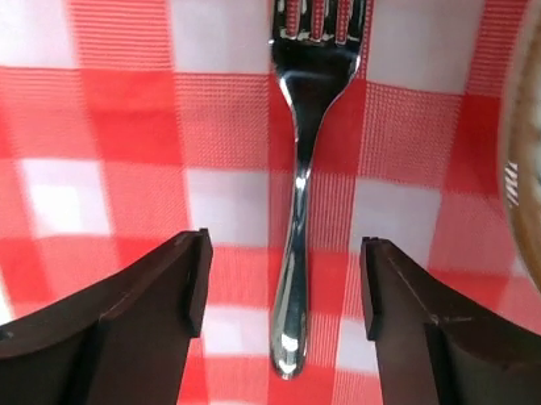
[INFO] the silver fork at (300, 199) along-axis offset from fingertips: 2.5 centimetres
